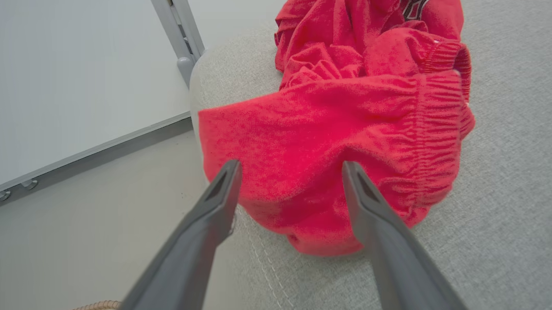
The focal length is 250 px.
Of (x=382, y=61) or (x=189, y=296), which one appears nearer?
(x=189, y=296)

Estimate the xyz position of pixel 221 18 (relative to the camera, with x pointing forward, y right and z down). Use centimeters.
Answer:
(66.6, -14.5, -36.7)

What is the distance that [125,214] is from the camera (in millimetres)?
663

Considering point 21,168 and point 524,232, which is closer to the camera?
point 524,232

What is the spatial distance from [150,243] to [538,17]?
763mm

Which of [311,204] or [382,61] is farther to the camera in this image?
[382,61]

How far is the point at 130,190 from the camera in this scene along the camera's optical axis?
0.716 metres

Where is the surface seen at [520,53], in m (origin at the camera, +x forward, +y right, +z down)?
(0.225, 0.235, -0.097)

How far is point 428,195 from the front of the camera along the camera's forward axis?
0.384ft

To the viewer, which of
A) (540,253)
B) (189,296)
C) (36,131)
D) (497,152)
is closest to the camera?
(189,296)

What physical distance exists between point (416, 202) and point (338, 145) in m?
0.047

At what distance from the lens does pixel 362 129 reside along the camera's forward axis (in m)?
0.123

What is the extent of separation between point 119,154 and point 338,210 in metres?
0.889

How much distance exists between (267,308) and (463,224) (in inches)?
5.34

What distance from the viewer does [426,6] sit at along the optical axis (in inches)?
8.66

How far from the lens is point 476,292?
13.5 centimetres

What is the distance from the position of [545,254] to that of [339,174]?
0.436 ft

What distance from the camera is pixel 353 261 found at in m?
0.158

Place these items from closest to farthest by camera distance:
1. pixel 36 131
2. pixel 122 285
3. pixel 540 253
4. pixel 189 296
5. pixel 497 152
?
pixel 189 296 < pixel 540 253 < pixel 497 152 < pixel 122 285 < pixel 36 131

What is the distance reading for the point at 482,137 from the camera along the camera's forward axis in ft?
0.579

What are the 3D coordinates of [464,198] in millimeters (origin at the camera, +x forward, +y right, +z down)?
(156, 119, 27)

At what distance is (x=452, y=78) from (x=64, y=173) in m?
1.057

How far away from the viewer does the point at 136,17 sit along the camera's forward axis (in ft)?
1.955
